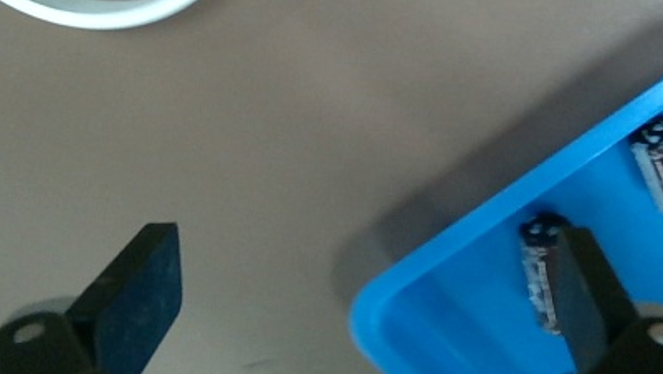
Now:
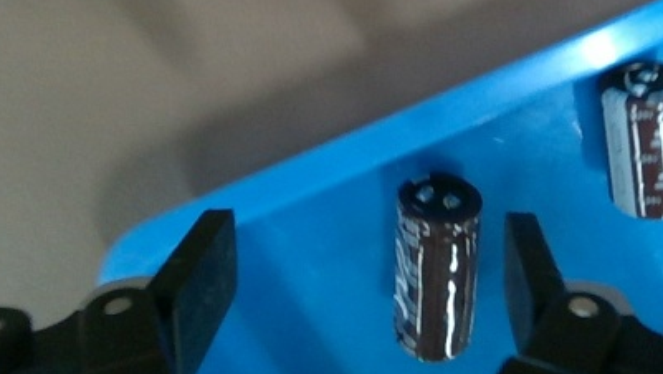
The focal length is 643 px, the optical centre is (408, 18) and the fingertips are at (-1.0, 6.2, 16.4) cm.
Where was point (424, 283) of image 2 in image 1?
[550, 285]
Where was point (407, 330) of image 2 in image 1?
[544, 318]
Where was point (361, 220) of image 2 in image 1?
[500, 254]
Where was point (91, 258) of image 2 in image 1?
[334, 316]
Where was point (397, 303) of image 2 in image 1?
[533, 302]
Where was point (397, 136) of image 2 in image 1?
[512, 201]
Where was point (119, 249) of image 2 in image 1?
[355, 306]
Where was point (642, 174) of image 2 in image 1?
out of view
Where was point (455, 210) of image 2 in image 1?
[556, 236]
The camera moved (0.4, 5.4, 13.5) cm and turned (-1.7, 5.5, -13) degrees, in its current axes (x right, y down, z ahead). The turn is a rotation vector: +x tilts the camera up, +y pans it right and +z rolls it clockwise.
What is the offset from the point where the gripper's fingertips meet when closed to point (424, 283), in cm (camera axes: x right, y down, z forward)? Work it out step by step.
In image 1: (550, 285)
Lens distortion: small
Corrected for the turn = (550, 285) rotated by (1.7, -5.5, 13) degrees = (426, 278)
Parallax in y = 278 − 283 = -5 px, too small to triangulate
Estimated depth ≈ 21.9 cm
Right of the camera = (x − centre x) × depth ÷ focal length = (424 − 408) × 21.9 ÷ 643 = 0.5 cm
Down from the camera = (y − centre y) × depth ÷ focal length = (283 − 18) × 21.9 ÷ 643 = 9.0 cm
From the fingertips = (right, down, depth) − fingertips = (0.5, 9.0, 21.9) − (-1.0, 6.2, 16.4) = (1.5, 2.8, 5.5) cm
Between the fingers? no
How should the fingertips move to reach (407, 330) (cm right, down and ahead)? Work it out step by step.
In image 1: (544, 318)
Lens distortion: small, but the point shifts too little to triangulate reliably
Estimated depth ≈ 22.9 cm
Right of the camera = (x − centre x) × depth ÷ focal length = (407 − 408) × 22.9 ÷ 643 = 0.0 cm
Down from the camera = (y − centre y) × depth ÷ focal length = (330 − 18) × 22.9 ÷ 643 = 11.1 cm
From the fingertips = (right, down, depth) − fingertips = (0.0, 11.1, 22.9) − (-1.0, 6.2, 16.4) = (1.0, 4.9, 6.5) cm
Between the fingers? no
